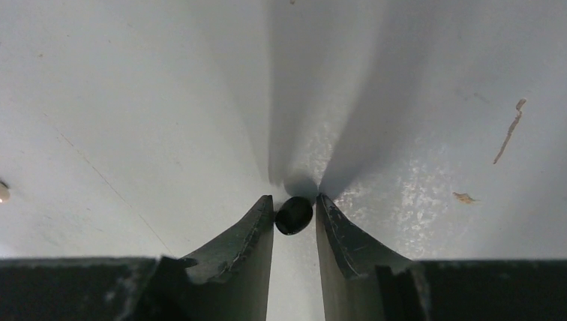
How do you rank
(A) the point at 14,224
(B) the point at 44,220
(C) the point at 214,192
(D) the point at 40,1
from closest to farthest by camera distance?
1. (D) the point at 40,1
2. (C) the point at 214,192
3. (B) the point at 44,220
4. (A) the point at 14,224

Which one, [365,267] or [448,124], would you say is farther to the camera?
[448,124]

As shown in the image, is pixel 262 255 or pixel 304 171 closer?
pixel 262 255

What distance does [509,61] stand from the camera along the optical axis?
0.269 feet

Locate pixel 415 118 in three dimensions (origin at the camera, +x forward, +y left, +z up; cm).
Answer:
(10.3, -4.3, 1.4)

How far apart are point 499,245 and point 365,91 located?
0.094 meters

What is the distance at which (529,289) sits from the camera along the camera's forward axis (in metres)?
0.031

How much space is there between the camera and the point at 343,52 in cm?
9.5

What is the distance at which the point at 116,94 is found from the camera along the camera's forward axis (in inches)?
5.55

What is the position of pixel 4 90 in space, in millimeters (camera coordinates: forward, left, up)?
(165, 138, 35)

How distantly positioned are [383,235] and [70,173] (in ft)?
0.640

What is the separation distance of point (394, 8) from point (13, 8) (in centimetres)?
13.7

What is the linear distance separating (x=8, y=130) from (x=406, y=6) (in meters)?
0.224

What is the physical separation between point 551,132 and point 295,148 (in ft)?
0.276

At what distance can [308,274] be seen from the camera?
21.3 cm

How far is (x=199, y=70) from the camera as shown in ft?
0.385

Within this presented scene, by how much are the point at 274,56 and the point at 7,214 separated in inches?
13.72

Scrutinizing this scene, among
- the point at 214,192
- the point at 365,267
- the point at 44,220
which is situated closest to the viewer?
the point at 365,267

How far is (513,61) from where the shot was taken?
0.082 m

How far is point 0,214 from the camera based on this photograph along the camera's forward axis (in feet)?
1.063

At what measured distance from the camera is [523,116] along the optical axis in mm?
91

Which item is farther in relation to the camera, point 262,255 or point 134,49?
point 134,49

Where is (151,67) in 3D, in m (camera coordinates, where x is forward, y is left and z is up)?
(0.123, 0.049, 0.035)
